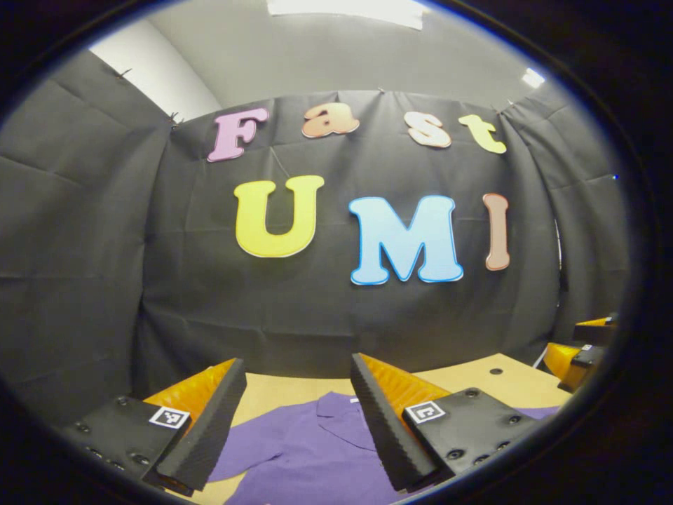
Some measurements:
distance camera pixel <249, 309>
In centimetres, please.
Looks like 73.6 centimetres.
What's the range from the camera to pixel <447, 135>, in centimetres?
Approximately 82.1 centimetres.
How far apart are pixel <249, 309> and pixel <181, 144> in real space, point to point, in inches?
It comes to 44.1 inches.
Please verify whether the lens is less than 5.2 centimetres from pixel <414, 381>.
No
